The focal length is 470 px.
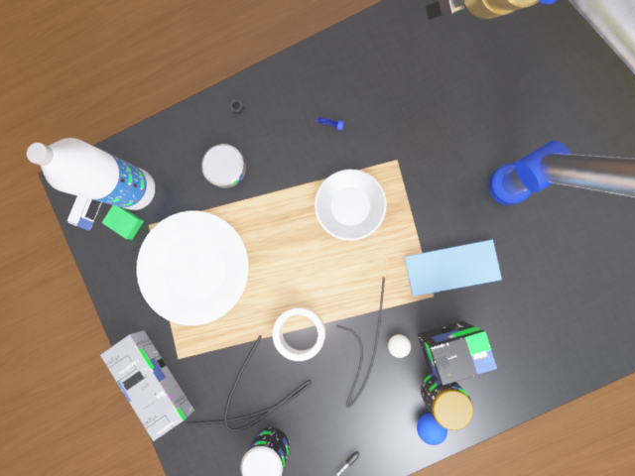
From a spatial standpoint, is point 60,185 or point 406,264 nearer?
point 60,185

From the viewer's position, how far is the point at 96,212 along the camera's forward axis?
991 millimetres

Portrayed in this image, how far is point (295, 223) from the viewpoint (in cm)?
96.0

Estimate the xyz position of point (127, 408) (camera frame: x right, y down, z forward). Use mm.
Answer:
(-640, 573, 1588)

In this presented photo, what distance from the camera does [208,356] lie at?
0.956 meters

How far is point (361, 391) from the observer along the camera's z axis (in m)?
0.925

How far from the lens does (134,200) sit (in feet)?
3.039

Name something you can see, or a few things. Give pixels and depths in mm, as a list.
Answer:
- ball (431, 430): 863 mm
- box (456, 352): 771 mm

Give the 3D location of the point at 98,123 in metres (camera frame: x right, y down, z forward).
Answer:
(-0.771, -0.404, 1.660)

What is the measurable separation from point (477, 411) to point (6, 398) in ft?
5.133

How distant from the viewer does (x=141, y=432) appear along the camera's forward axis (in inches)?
62.18

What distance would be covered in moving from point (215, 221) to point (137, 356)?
11.77 inches

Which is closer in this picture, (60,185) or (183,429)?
(60,185)

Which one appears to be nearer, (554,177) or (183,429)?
(554,177)

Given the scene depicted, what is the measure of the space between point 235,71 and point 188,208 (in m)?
0.837

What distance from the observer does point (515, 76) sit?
950mm

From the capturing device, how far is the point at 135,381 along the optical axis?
0.897 meters

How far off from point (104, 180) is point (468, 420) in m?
0.729
